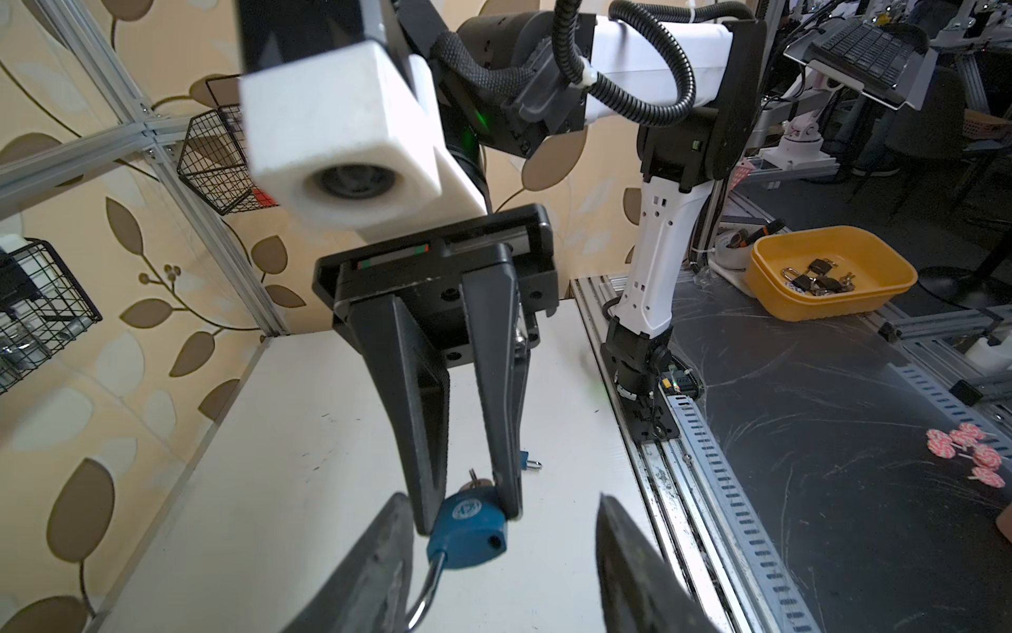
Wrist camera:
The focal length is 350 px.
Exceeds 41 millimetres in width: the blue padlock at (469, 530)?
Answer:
No
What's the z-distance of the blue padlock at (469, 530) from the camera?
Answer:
107 millimetres
